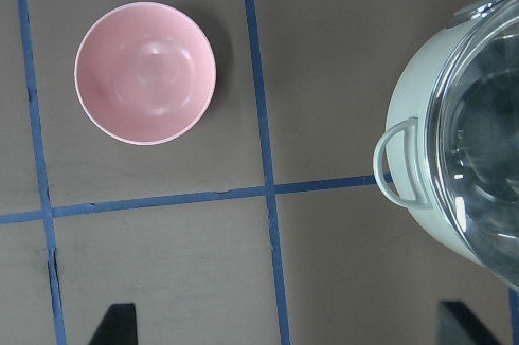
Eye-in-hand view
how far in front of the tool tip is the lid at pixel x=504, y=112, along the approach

29.8 centimeters

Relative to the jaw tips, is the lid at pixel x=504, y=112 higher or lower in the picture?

Higher

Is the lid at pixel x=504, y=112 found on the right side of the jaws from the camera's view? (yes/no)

Yes

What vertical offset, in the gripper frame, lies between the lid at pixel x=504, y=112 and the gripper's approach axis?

5.0 centimeters up

